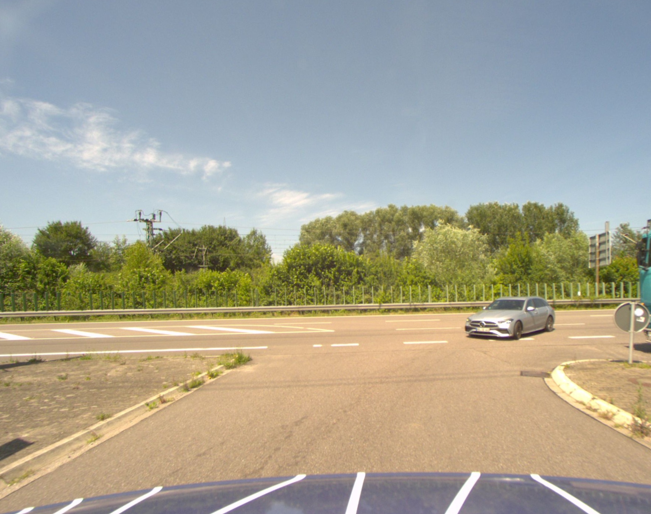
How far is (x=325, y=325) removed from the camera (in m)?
17.6

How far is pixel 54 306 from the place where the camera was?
26316 millimetres

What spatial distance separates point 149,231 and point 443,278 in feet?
88.6

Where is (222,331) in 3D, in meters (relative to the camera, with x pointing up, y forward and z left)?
(-3.65, 16.57, 4.84)

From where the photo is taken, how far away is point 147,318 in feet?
77.5

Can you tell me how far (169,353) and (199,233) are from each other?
51.5 m

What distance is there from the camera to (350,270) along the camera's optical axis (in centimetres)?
2603

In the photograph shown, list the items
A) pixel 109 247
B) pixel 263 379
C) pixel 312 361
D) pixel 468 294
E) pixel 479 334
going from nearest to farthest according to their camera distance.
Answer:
pixel 263 379 → pixel 312 361 → pixel 479 334 → pixel 468 294 → pixel 109 247

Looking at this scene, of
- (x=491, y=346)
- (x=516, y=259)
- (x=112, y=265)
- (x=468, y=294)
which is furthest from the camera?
(x=112, y=265)

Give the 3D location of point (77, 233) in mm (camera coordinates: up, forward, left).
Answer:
(3148, 57763, 37538)

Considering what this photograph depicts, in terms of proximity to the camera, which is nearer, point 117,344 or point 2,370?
point 2,370

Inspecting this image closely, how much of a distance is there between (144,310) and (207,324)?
5814 mm

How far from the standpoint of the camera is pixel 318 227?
6537cm

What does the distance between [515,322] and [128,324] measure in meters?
21.5

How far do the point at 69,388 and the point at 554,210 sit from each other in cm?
8033

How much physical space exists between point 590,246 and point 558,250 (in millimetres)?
2494

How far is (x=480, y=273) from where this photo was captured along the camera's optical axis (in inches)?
1029

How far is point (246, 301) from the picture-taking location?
26.0 m

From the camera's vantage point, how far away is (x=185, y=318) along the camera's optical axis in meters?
23.6

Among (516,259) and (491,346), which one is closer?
(491,346)

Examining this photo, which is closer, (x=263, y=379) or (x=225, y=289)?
(x=263, y=379)

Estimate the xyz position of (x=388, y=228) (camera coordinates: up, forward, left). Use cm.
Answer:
(505, 6294, -1204)

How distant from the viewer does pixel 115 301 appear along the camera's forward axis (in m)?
25.9
